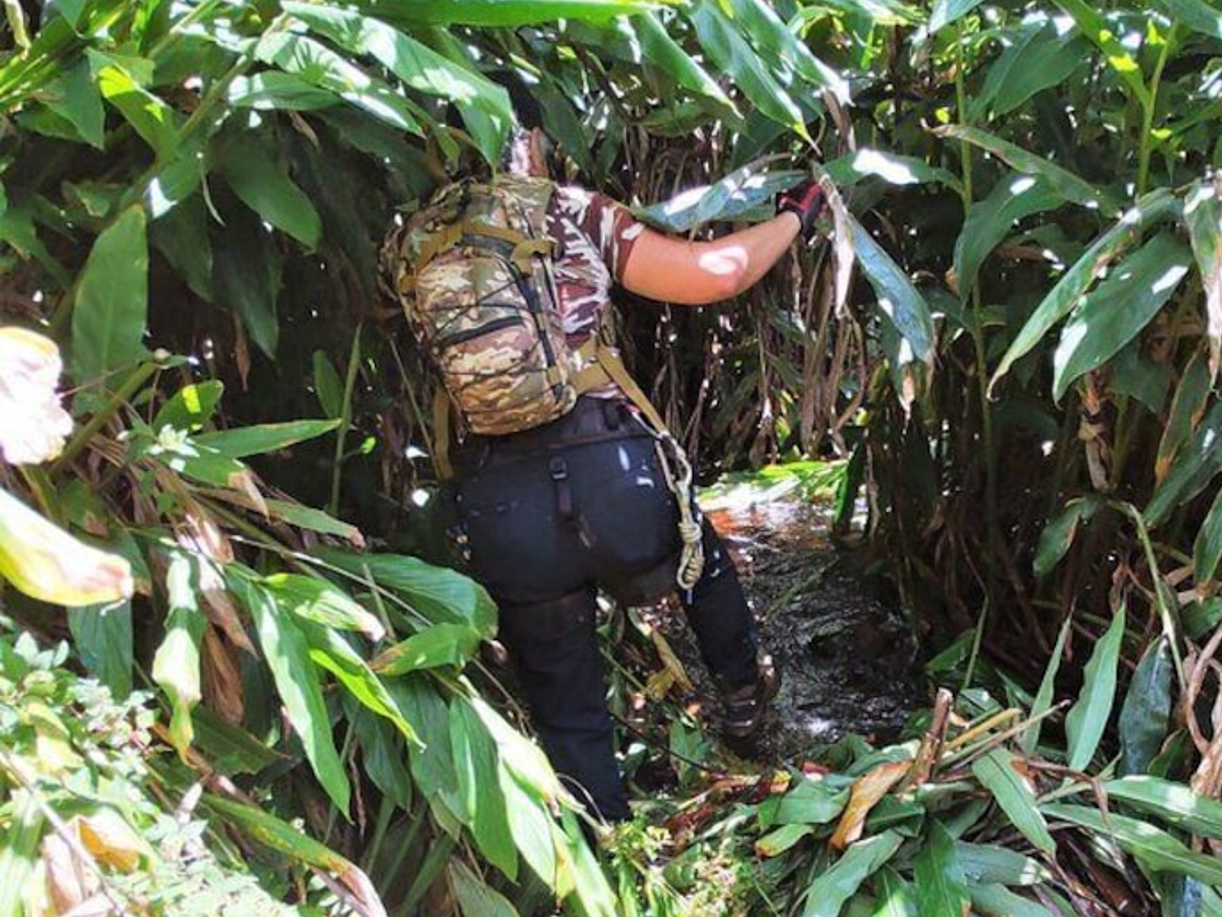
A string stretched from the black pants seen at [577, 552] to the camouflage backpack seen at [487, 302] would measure 0.53 m.
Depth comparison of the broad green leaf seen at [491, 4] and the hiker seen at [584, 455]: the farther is the hiker.
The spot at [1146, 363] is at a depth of 2.97 m.
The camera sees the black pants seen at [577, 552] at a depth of 3.07 m.
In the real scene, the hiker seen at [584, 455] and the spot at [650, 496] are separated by 0.15 m, point to point.
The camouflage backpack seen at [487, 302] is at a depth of 2.86 m.
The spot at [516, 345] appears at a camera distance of 2.88 m.
